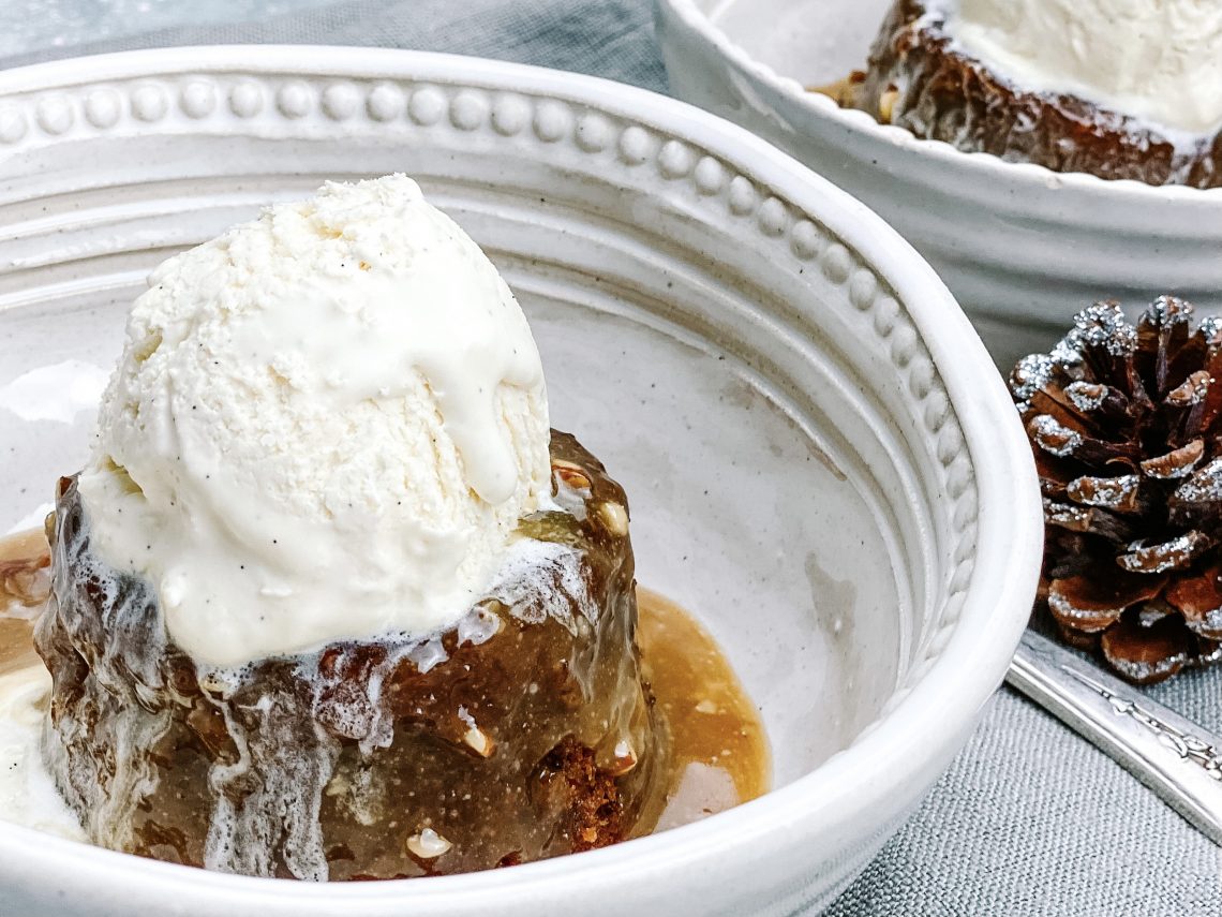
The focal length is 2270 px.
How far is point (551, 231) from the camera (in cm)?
35.5
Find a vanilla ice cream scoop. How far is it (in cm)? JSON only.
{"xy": [322, 428], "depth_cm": 27.3}
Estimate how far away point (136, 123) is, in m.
0.35
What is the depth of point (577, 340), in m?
0.36
